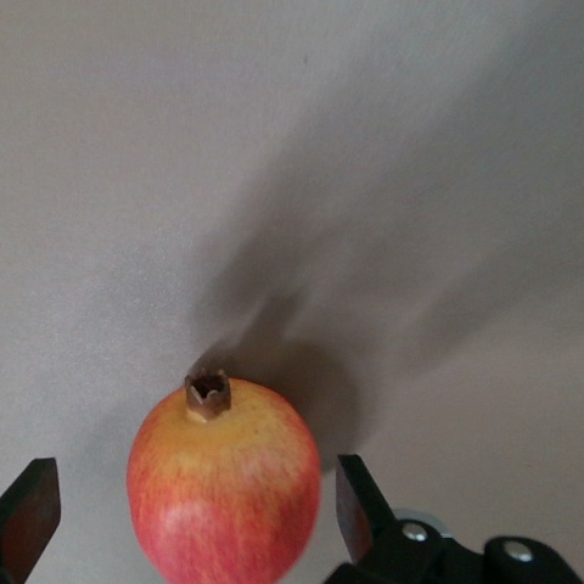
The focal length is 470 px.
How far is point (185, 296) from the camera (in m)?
0.201
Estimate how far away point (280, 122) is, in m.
0.173
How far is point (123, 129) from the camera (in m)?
0.184
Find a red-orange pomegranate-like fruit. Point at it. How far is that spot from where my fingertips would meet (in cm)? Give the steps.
Where the fingertips would meet: pixel (198, 465), depth ≈ 16.4 cm
Red-orange pomegranate-like fruit: pixel (224, 469), depth ≈ 15.2 cm
Forward = object depth − fingertip depth = 15.2 − 16.4 = -1.2 cm
Right of the fingertips ≈ 0.9 cm
Down from the fingertips ≈ -0.3 cm
Distance = √(forward² + right² + down²) = √((-1.2)² + 0.9² + (-0.3)²) = 1.5 cm
